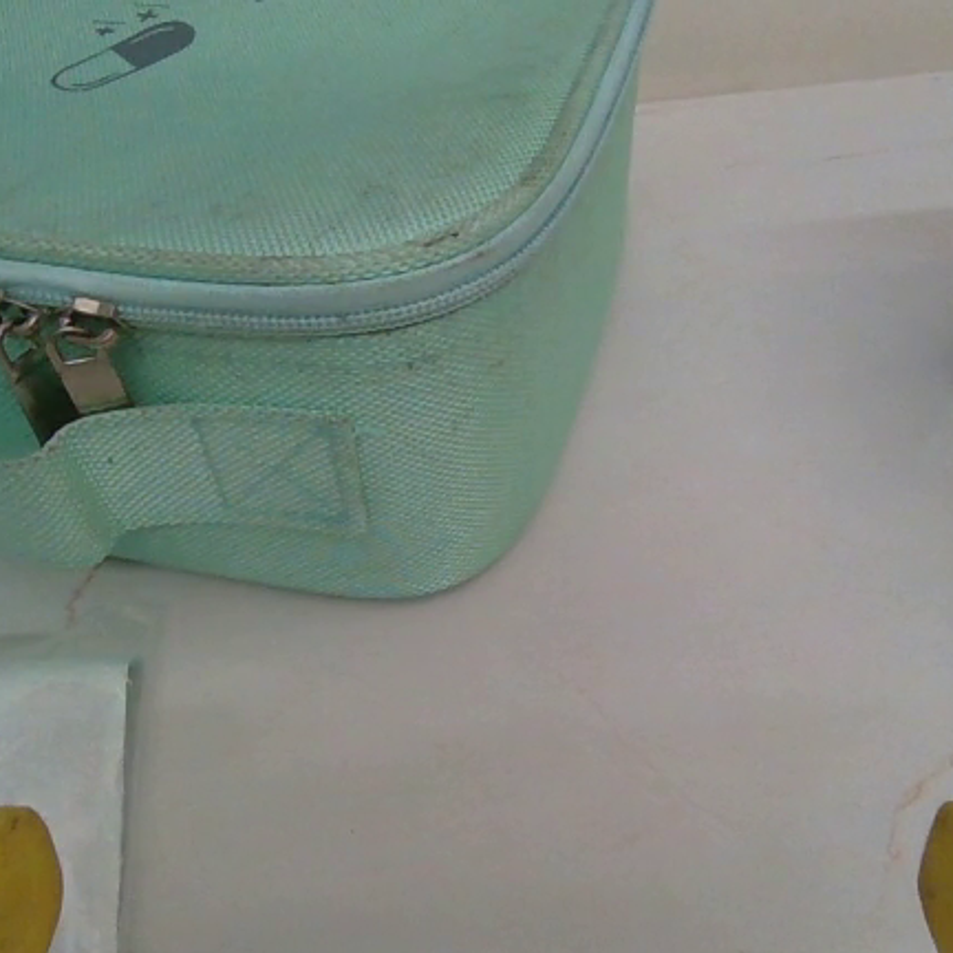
Does the end effector have to travel left to line up with the mint green zip case near (206,265)?
[A] Yes [B] No
A
Tell me how much farther the gripper must advance to line up with the mint green zip case near (206,265).
[A] 8.2 centimetres [B] 16.9 centimetres [C] 11.7 centimetres [D] 24.2 centimetres
A
Which way in the onboard image, up or down, gets the tool pointing at the mint green zip case near (206,265)?
[A] down [B] up
B
